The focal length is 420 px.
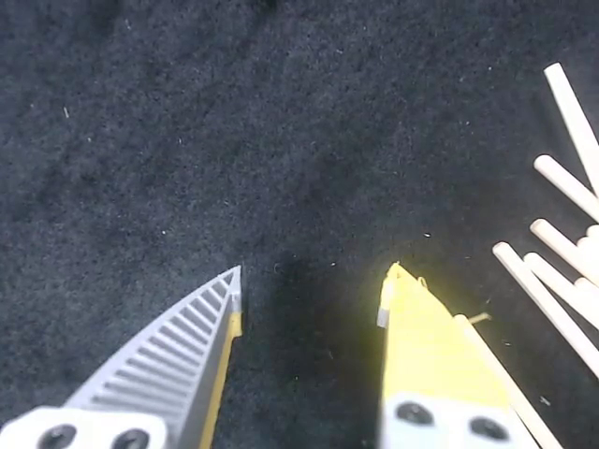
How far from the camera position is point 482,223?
0.485 feet

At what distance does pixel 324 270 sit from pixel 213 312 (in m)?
0.052

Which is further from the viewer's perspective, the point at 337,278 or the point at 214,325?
the point at 337,278

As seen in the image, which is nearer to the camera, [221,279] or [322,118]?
[221,279]

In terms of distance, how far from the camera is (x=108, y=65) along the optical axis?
145mm

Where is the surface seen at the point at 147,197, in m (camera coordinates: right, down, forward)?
(-0.048, -0.007, 0.145)

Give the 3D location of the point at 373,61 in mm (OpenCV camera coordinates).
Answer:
(29, -55, 148)

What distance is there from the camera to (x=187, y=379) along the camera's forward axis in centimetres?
8.3

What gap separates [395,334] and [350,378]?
5.3 centimetres

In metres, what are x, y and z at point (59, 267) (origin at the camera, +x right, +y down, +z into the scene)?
(-0.077, 0.017, 0.144)

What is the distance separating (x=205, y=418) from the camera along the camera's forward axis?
82 mm

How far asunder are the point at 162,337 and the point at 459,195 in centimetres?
10.8

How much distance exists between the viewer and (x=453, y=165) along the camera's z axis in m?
0.148

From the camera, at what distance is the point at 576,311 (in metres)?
0.147

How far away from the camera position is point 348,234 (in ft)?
0.482

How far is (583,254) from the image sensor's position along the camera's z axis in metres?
0.144

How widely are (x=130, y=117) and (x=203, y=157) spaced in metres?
0.028

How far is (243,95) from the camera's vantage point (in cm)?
14.6

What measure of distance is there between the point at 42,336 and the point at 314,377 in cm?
9.3

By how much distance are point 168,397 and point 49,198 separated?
0.317 ft
